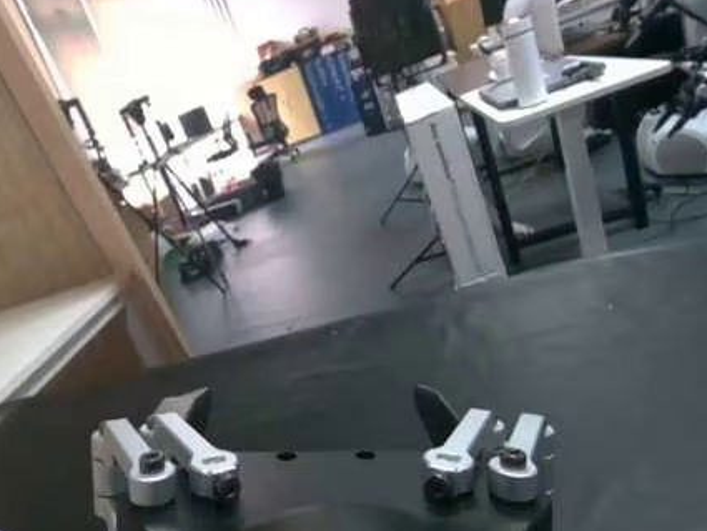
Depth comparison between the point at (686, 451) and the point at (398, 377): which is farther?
the point at (398, 377)

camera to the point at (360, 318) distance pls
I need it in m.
roughly 0.67 m

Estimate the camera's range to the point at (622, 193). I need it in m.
roughly 2.49 m

